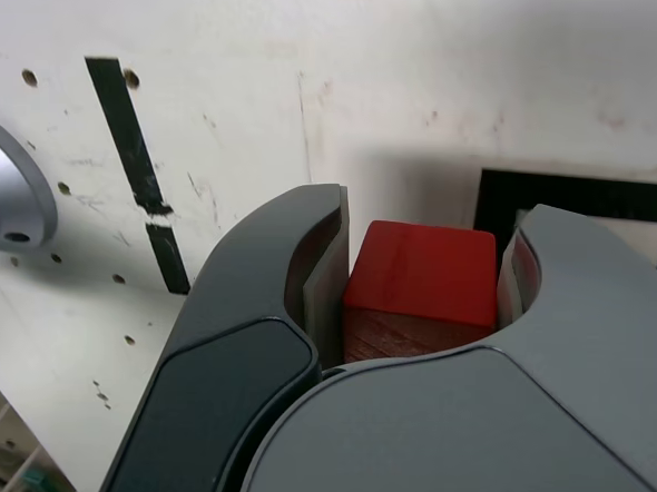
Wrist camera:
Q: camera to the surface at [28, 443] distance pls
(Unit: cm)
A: Close to 248.7 centimetres.
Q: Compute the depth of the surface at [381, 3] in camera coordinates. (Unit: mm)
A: About 155 millimetres.
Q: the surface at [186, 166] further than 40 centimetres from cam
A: No
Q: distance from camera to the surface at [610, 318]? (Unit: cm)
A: Approximately 6.8 centimetres.
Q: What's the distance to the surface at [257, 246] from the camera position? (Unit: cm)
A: Maybe 9.4 centimetres.
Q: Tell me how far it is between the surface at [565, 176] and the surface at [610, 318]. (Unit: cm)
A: The distance is about 12.0 centimetres.
